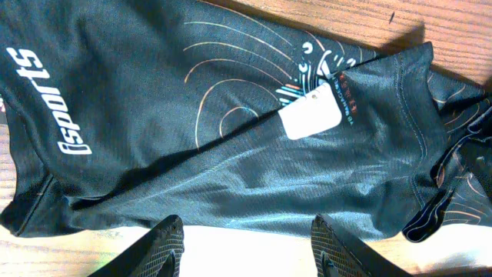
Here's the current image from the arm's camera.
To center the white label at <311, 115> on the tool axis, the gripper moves 4.0 centimeters right and 1.6 centimeters up.
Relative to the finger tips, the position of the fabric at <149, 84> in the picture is higher.
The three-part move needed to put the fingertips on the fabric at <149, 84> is 5.4 centimeters left, 3.8 centimeters up and 6.7 centimeters forward.
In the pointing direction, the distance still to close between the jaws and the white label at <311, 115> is 7.6 centimeters.
